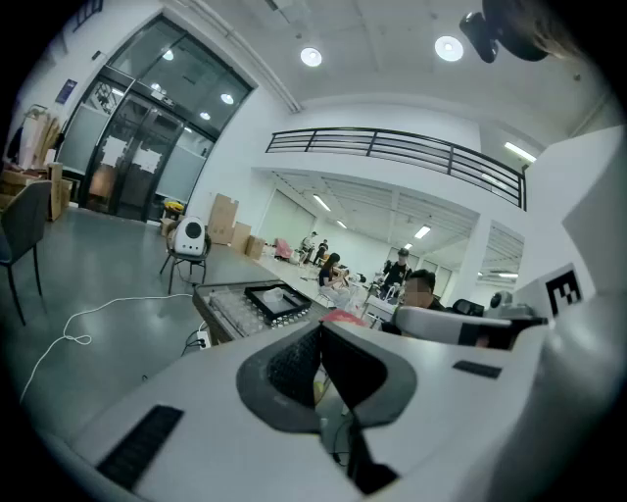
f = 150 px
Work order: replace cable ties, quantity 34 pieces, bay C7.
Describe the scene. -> This is a wide-angle view of a large indoor workspace with white walls, a grey floor and a black-railed upper level. Several people are in the background, while cardboard boxes, chairs and a white device on a chair stand around the room. A pair of dark gripper jaws is in the foreground.
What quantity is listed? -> 34 pieces
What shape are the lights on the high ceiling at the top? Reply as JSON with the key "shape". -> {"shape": "round"}
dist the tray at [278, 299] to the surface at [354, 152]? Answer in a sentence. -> It comes to 10.3 ft.
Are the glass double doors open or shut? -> Shut
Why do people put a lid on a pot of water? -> A lid traps heat, so the water boils faster.
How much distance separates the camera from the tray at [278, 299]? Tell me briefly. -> 2.3 ft or so.
